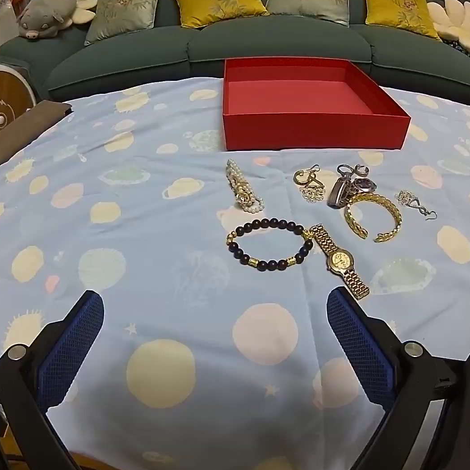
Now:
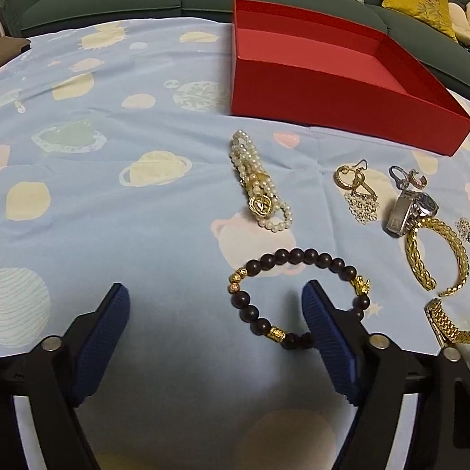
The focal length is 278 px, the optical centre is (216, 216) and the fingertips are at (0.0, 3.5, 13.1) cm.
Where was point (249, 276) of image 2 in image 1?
[238, 235]
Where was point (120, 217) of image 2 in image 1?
[165, 215]
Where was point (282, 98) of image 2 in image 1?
[256, 135]
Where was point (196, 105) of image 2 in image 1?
[205, 147]
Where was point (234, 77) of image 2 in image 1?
[223, 128]
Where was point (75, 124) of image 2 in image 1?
[127, 167]
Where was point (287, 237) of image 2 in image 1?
[261, 215]
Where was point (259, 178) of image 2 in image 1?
[242, 185]
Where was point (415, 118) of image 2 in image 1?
[363, 128]
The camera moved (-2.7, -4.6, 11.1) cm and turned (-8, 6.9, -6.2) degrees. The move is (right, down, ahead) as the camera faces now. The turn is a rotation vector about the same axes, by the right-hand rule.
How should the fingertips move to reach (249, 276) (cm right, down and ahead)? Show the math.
Match in image 1: (238, 235)
Lens distortion: small
With the camera's turn undone = (238, 235) rotated by (8, -6.9, 6.2) degrees = (204, 197)
Parallax in y = 197 - 276 = -79 px
Pixels from centre = 197 - 216 = -19 px
Depth = (focal length * move down - pixels from centre * move ahead) / parallax = (278 * (-4.6) - (-19) * 11.1) / (-79) = (-1278.8 - (-210.9)) / (-79) = -1067.9 / (-79) = 13.5 cm
Right of the camera = (x - centre x) * depth / focal length = (249 - 216) * 13.5 / 278 = 1.6 cm
Down from the camera = (y - centre y) * depth / focal length = (276 - 216) * 13.5 / 278 = 2.9 cm
From the fingertips = (right, down, depth) - fingertips = (1.6, 2.9, 13.5) - (0.0, 3.5, 13.1) = (1.6, -0.6, 0.4) cm
Between the fingers? maybe
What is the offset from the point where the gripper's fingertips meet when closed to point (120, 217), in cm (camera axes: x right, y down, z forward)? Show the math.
Match in image 1: (165, 215)
Lens distortion: small
With the camera's turn undone = (165, 215) rotated by (8, -6.9, 6.2) degrees = (131, 168)
Parallax in y = 168 - 217 = -49 px
Pixels from centre = 168 - 216 = -48 px
Depth = (focal length * move down - pixels from centre * move ahead) / parallax = (278 * (-4.6) - (-48) * 11.1) / (-49) = (-1278.8 - (-532.8)) / (-49) = -746 / (-49) = 15.2 cm
Right of the camera ~ -5.5 cm
Down from the camera ~ 0.1 cm
From the fingertips = (right, down, depth) - fingertips = (-5.5, 0.1, 15.2) - (0.0, 3.5, 13.1) = (-5.5, -3.4, 2.1) cm
Between the fingers? no
